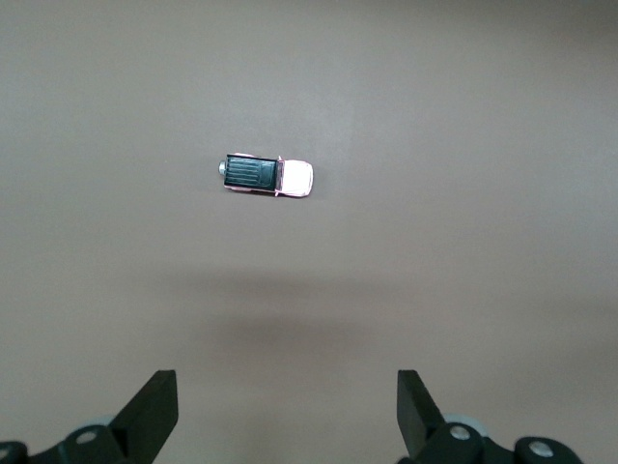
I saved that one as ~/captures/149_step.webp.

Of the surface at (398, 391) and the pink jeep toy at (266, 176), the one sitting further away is the pink jeep toy at (266, 176).
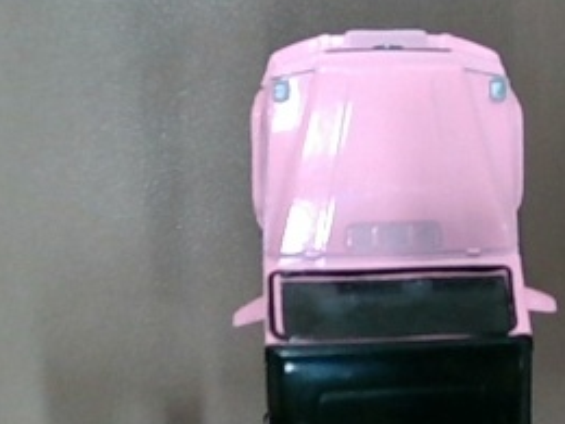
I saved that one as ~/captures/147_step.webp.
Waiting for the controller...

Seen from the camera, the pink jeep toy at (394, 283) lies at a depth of 13.4 centimeters.
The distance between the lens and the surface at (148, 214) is 17.3 centimeters.
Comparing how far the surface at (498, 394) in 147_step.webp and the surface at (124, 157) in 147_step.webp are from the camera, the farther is the surface at (124, 157) in 147_step.webp.
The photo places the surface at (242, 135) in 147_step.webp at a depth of 17.0 centimeters.
